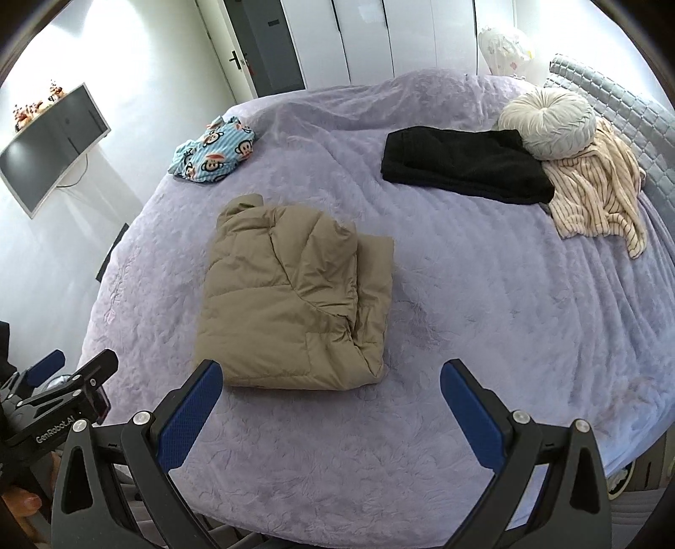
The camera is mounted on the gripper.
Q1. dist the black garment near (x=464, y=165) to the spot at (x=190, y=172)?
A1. Approximately 689 mm

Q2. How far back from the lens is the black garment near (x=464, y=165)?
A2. Approximately 432 mm

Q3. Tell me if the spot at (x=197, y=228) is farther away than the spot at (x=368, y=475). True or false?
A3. True

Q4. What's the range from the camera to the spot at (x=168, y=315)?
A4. Approximately 406 mm

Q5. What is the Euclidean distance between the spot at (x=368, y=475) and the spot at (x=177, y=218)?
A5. Approximately 678 mm

